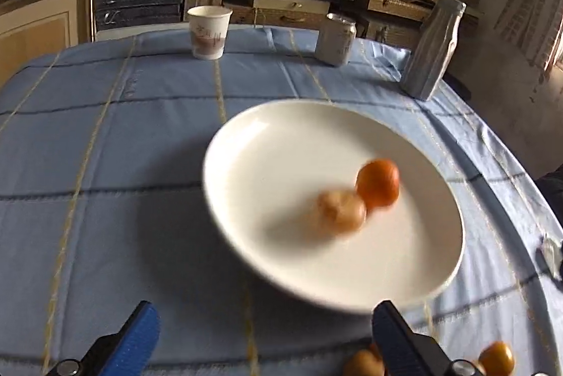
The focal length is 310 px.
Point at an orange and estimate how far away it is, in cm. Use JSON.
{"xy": [378, 183], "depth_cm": 26.4}
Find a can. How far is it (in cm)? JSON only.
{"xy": [335, 39], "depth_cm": 46.4}
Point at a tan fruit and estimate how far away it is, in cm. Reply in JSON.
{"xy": [340, 212], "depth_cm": 24.0}
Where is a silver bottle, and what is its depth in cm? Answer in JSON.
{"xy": [434, 46], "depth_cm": 41.1}
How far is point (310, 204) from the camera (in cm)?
28.6
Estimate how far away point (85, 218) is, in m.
0.250
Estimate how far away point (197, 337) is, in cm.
20.8
